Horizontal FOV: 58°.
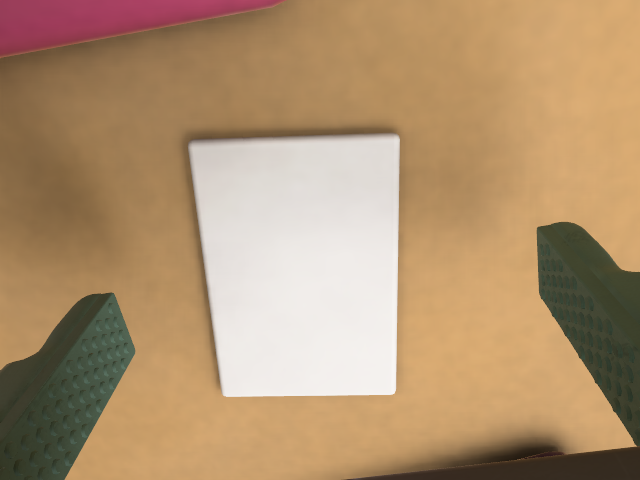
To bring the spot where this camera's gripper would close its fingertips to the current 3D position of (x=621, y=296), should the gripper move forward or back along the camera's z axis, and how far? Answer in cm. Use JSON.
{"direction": "back", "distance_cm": 4.6}

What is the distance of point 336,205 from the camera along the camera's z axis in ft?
0.546

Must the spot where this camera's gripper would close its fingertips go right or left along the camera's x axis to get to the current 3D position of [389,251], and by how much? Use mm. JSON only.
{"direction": "right", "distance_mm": 20}

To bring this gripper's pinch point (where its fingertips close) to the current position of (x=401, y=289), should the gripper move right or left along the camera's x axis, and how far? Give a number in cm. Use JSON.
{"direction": "right", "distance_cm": 2.5}

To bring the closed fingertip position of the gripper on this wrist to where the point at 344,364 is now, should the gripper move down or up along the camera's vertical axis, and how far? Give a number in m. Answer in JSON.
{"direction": "down", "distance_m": 0.027}

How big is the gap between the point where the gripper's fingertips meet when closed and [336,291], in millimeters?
26

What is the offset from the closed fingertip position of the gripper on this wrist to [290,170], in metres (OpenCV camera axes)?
(-0.009, -0.034, 0.011)

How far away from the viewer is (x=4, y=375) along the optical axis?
0.122 metres

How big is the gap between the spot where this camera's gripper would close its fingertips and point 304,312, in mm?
31

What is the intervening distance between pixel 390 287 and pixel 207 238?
0.190 feet

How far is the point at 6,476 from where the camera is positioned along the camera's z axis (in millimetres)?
102

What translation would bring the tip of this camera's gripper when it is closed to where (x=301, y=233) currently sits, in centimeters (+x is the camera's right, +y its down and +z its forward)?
(-0.6, -1.6, 1.8)

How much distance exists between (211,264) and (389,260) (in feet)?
0.178

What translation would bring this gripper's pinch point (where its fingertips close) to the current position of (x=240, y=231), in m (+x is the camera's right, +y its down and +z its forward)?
(-0.025, -0.017, 0.019)

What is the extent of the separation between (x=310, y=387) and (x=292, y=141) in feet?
0.277

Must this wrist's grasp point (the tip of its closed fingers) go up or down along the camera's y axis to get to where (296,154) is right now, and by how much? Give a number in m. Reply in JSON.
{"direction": "up", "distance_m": 0.038}

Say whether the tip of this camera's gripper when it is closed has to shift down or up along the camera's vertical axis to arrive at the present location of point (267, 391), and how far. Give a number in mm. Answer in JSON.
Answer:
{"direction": "down", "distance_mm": 37}

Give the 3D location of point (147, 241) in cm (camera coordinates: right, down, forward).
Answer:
(-5.4, 0.0, 17.8)

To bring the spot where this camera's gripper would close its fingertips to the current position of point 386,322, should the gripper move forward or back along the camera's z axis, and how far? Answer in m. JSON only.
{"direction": "forward", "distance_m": 0.030}

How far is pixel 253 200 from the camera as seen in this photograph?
16.7cm
